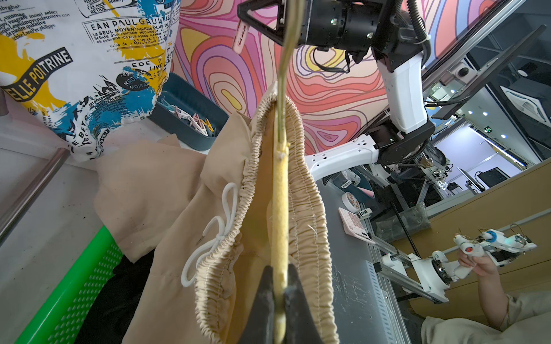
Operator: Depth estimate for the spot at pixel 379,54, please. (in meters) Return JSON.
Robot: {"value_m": 0.347}
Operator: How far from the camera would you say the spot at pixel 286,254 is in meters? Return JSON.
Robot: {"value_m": 0.077}
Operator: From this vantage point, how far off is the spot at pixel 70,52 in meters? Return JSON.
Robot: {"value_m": 0.258}
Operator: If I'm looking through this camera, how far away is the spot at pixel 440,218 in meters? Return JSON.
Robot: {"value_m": 2.103}
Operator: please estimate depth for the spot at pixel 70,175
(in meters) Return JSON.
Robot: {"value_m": 0.330}
